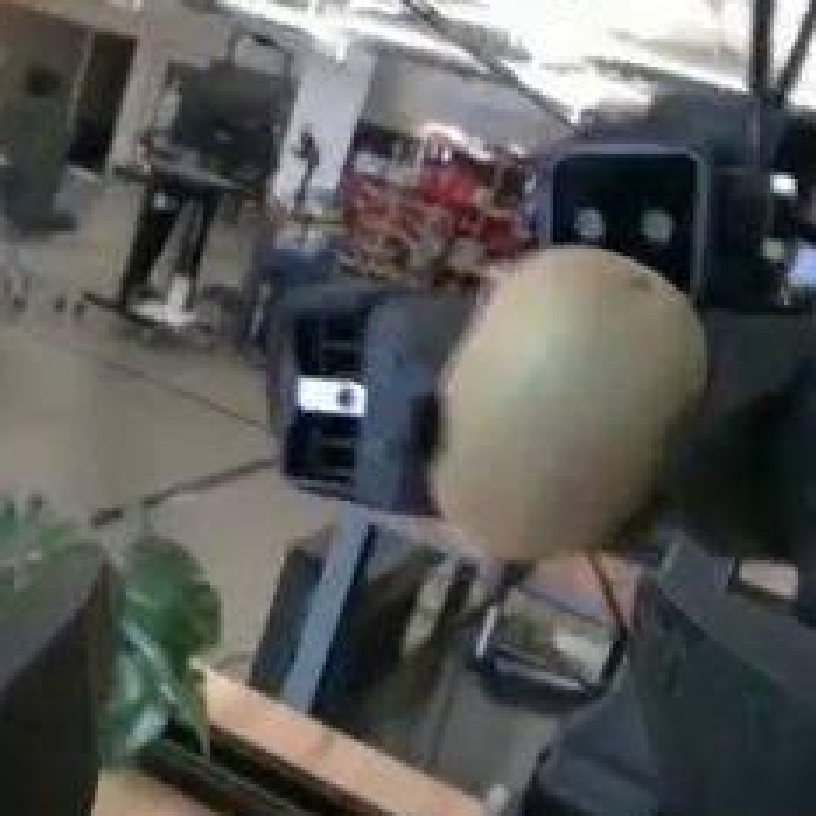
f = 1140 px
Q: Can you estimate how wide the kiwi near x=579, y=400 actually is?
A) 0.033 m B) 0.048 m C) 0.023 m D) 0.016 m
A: B
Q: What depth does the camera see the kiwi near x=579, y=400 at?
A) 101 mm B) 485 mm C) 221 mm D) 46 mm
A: C
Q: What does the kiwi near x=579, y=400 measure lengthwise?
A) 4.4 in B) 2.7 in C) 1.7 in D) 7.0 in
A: B
